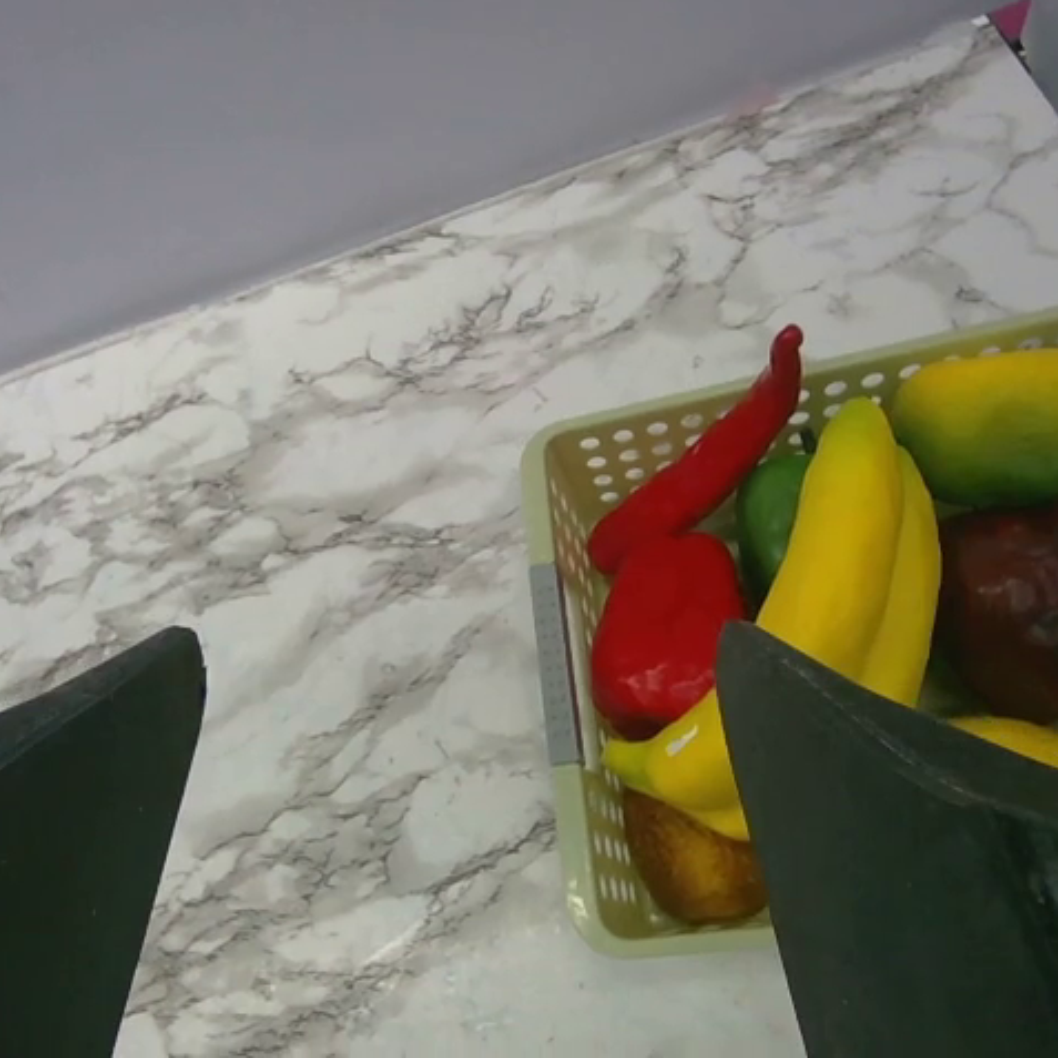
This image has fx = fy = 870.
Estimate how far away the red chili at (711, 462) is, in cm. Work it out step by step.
True size ≈ 2.5 cm
Opposite edges: (693, 444), (736, 485)
Size in pixels = √((736 - 693)² + (485 - 444)²) = 59 px
Distance = focal length × true size / size in pixels = 870 × 2.5 / 59 = 36.9 cm
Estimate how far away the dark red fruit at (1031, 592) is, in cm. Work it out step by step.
True size ≈ 7.8 cm
Opposite edges: (1021, 509), (1047, 725)
Size in pixels = √((1047 - 1021)² + (725 - 509)²) = 218 px
Distance = focal length × true size / size in pixels = 870 × 7.8 / 218 = 31.1 cm
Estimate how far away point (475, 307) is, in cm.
53.1
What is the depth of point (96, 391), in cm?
60.0
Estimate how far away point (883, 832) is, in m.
0.085
